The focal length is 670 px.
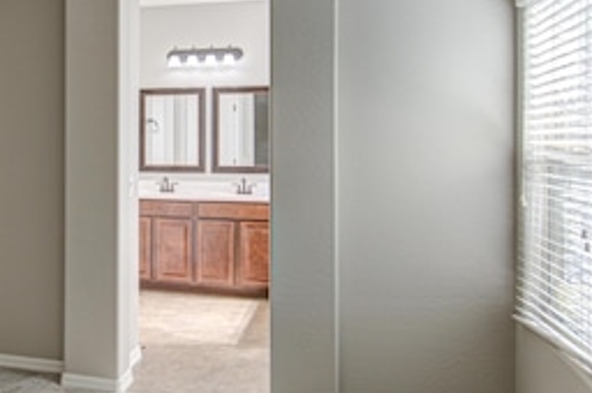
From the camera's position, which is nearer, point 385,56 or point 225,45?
point 385,56

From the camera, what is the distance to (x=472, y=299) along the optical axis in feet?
11.3

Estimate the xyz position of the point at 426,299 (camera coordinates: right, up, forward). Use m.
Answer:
(0.57, -0.47, 3.47)

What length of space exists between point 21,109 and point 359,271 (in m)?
2.10

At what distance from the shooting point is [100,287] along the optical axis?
11.8ft

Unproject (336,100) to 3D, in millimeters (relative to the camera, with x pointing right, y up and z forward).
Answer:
(174, 476, 3360)

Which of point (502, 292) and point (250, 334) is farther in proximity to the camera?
point (250, 334)

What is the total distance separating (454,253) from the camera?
343 cm

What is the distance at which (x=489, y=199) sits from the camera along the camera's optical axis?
338cm

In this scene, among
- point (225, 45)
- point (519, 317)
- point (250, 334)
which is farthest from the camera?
point (225, 45)

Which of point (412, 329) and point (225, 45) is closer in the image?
point (412, 329)

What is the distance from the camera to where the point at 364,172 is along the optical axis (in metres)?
3.44

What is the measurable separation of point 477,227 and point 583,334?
879mm

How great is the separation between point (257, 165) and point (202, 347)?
7.72 feet

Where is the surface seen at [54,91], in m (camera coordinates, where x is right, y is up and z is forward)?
(-1.41, 0.61, 3.70)

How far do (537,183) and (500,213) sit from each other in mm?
332

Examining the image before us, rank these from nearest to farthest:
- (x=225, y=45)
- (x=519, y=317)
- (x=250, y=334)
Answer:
(x=519, y=317) → (x=250, y=334) → (x=225, y=45)

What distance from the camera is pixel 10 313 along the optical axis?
151 inches

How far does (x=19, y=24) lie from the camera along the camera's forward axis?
368cm

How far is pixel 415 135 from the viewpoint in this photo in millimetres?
3394

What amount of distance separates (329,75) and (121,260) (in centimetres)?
147

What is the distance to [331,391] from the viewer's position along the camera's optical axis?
136 inches

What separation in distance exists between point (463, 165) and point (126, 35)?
6.00ft
